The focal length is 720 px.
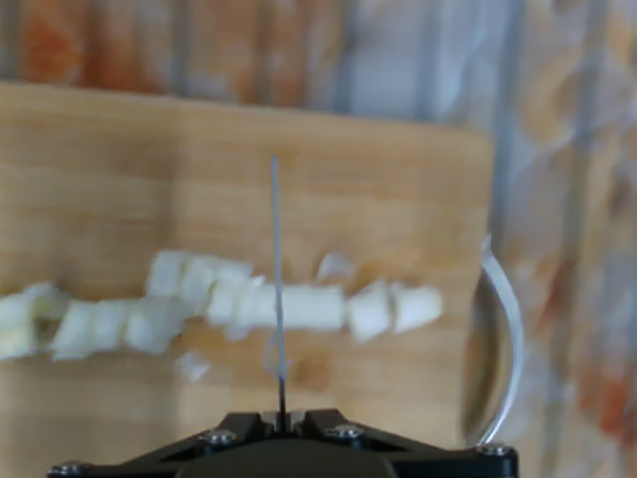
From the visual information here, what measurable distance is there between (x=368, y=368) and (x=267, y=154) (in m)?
0.116

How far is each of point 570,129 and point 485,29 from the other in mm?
66

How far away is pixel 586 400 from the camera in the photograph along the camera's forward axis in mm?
389

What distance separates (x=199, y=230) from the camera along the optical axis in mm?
343

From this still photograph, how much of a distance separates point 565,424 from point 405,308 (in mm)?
119

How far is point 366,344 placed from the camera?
357mm

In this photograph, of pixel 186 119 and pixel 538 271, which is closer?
pixel 186 119

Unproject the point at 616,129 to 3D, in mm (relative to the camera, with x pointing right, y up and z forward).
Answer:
(149, 55, 369)

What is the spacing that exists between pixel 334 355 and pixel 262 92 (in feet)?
0.439

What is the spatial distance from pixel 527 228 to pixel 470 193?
4.3cm

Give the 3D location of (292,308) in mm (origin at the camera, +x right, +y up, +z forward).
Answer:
(-12, -33, 340)

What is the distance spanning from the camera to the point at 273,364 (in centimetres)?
35.5

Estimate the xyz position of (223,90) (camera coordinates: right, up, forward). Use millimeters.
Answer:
(-46, 73, 352)

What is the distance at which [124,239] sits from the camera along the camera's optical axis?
1.119ft

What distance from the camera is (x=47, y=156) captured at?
333 millimetres

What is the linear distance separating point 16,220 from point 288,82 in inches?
5.71

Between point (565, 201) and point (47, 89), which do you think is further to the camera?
point (565, 201)

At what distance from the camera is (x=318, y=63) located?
1.160 feet

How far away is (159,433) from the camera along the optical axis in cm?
35.5

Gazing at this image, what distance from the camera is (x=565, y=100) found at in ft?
1.199

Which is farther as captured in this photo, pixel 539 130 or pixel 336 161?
pixel 539 130
